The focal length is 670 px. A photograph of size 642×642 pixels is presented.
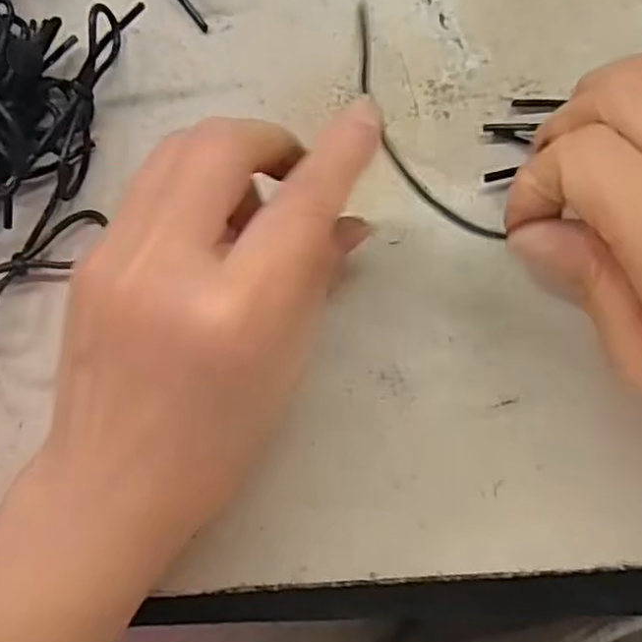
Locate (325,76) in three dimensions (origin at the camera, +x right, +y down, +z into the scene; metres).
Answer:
(0.002, -0.094, 0.248)

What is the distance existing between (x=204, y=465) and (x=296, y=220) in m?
0.071

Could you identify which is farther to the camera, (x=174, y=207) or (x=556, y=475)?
(x=556, y=475)

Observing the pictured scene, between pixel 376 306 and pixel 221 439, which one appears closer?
pixel 221 439

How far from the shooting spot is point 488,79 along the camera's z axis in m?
0.246

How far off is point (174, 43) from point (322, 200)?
0.120m

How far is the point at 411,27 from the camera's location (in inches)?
9.76

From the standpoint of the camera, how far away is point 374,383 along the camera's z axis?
0.803ft

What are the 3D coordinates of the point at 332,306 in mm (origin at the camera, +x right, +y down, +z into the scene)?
(4, -6, 244)

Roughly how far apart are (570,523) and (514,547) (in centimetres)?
2.1

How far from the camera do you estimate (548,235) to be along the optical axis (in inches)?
7.76

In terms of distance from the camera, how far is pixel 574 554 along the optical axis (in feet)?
0.796

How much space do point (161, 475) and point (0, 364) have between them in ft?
0.366

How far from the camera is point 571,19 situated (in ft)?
0.808

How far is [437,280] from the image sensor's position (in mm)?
245

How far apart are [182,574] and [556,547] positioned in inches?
5.20

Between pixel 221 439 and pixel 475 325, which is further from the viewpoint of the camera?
pixel 475 325

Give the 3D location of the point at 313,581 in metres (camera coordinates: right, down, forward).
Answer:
(-0.003, 0.092, 0.245)

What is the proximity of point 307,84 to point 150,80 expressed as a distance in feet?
0.201

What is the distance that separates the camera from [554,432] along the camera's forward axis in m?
0.242

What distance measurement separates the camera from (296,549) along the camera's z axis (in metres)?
0.246
